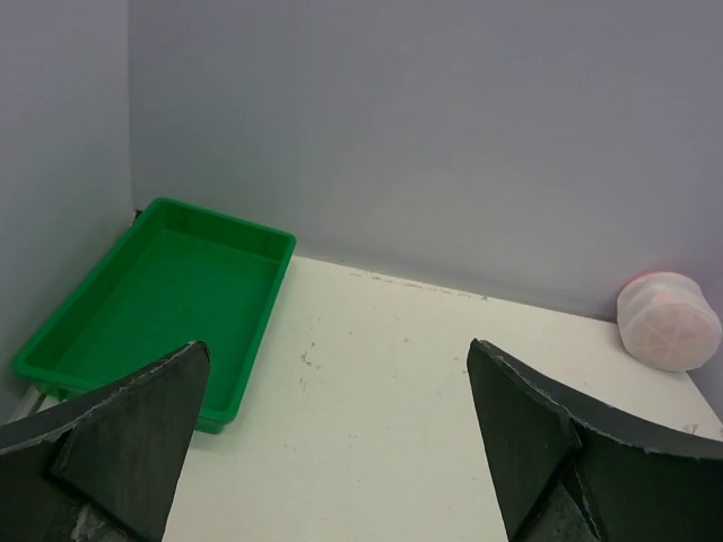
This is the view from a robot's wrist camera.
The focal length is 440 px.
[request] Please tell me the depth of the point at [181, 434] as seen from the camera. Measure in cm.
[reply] 12.4 centimeters
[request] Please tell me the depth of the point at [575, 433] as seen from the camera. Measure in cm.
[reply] 7.9 centimeters
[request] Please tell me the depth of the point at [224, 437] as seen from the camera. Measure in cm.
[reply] 53.4 centimeters
